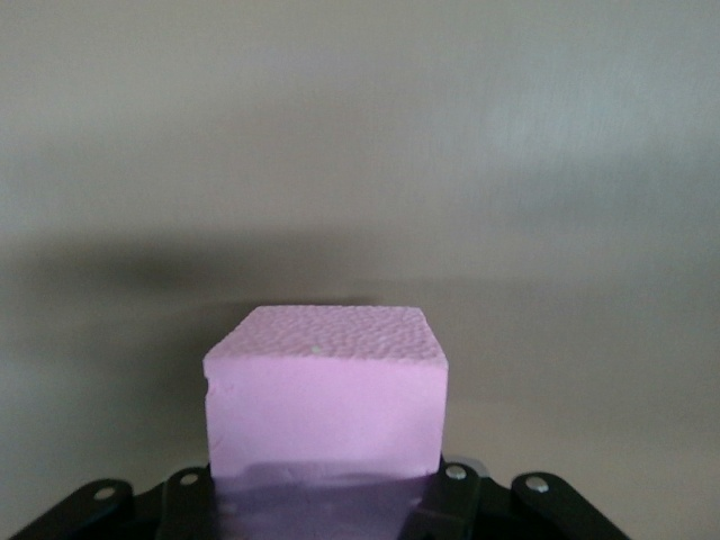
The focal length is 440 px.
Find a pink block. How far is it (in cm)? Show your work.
Pixel: (326, 394)
Edge pixels: (206, 400), (446, 390)
Span in pixels = sqrt((446 - 206)**2 + (400 - 390)**2) = 240 px
True span ~ 5.6 cm
Distance = focal length * true span / span in pixels = 440 * 5.6 / 240 = 10.3 cm
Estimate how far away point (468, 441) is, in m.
0.23
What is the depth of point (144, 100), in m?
0.21
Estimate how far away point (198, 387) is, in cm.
23.2
